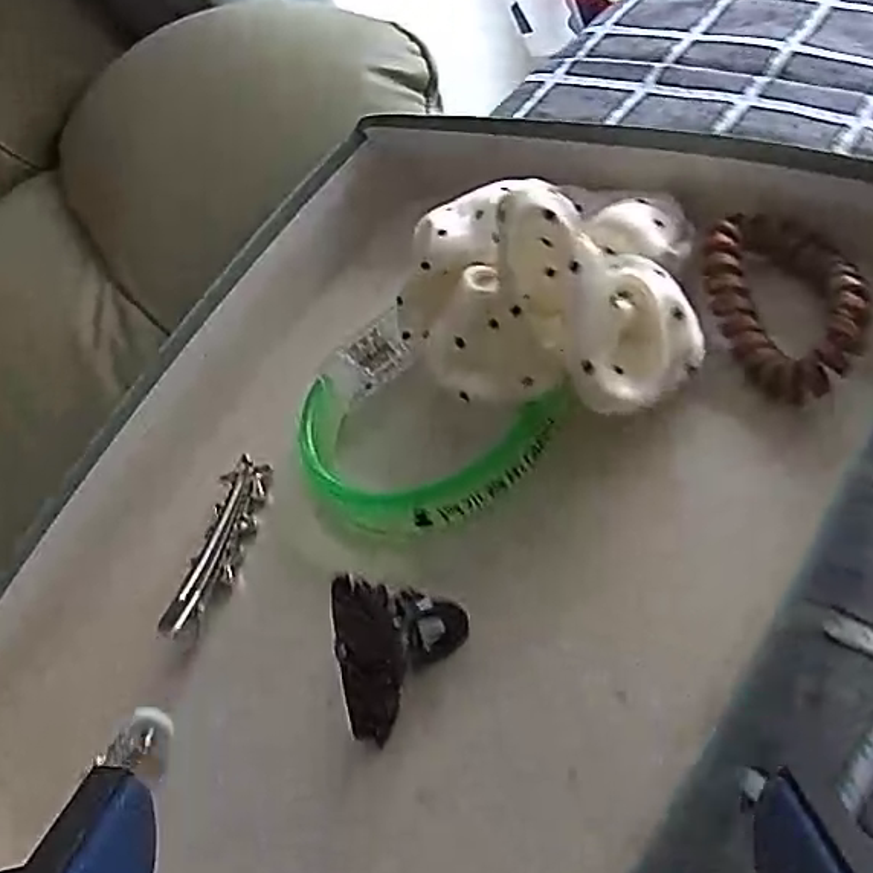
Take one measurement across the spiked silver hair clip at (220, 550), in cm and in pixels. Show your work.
Physical size ~ 5.6 cm
Edge pixels: (184, 634), (259, 462)
Size in pixels = sqrt((259 - 184)**2 + (634 - 462)**2) = 188 px
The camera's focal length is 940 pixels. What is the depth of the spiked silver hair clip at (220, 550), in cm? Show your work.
Distance from the camera = focal length * physical size / size in pixels = 940 * 5.6 / 188 = 28.0 cm
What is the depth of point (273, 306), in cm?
30.6
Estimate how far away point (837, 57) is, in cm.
28.1
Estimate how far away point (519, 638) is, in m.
0.215
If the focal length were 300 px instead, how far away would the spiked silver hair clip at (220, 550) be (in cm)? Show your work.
Distance from the camera = focal length * physical size / size in pixels = 300 * 5.6 / 188 = 8.9 cm
